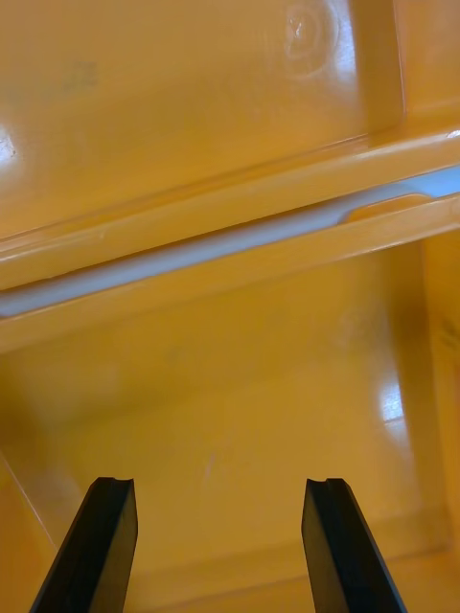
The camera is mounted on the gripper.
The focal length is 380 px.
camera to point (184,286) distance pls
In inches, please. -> That's 6.4 in.
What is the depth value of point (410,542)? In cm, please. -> I'd say 30.2 cm.
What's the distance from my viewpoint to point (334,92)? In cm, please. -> Roughly 19.7 cm from the viewpoint.
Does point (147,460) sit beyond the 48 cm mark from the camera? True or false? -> False.
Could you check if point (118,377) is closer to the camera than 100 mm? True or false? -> False.
